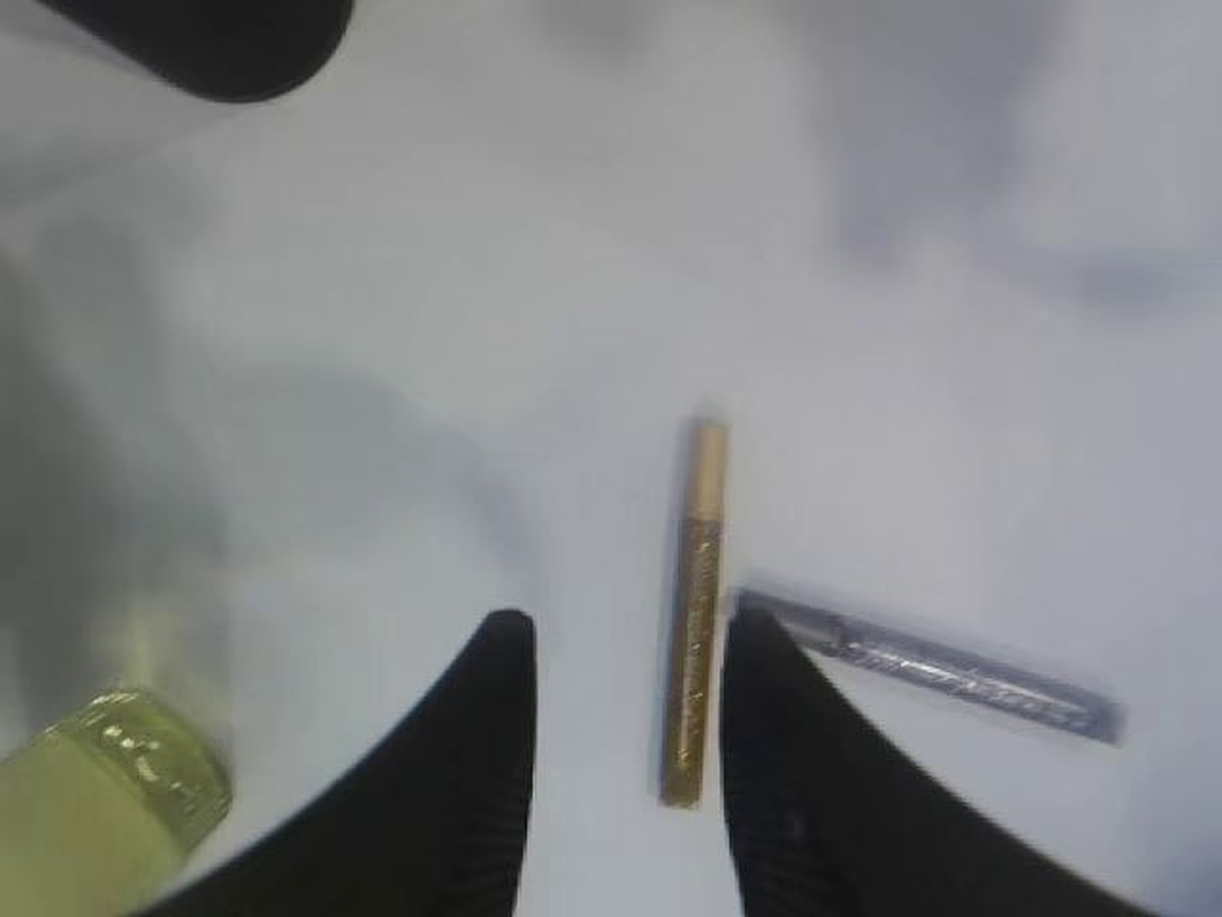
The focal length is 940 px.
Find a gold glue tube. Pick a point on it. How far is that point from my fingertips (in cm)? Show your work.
Where the fingertips would meet: at (629, 674), depth ≈ 12.0 cm
Gold glue tube: at (697, 568), depth ≈ 30.2 cm
Forward = object depth − fingertip depth = 30.2 − 12.0 = 18.2 cm
Right of the fingertips ≈ 2.5 cm
Down from the fingertips ≈ 1.4 cm
Distance = √(forward² + right² + down²) = √(18.2² + 2.5² + 1.4²) = 18.4 cm
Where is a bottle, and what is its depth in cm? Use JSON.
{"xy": [111, 797], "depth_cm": 27.0}
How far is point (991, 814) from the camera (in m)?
0.316
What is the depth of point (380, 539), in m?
0.315
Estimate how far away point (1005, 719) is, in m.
0.314
